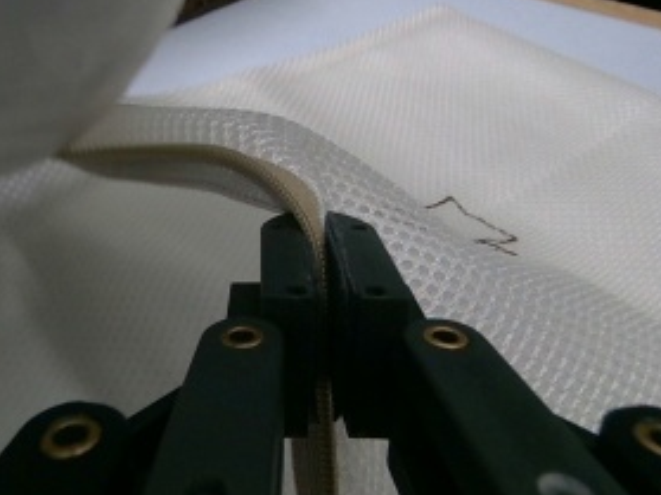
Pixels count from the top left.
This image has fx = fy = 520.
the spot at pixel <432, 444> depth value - 0.066 m
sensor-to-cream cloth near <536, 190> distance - 0.234 m
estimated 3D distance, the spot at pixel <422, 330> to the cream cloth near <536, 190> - 0.181 m
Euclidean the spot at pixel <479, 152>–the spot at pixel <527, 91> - 0.064 m
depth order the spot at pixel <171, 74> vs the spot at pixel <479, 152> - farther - the spot at pixel <171, 74>
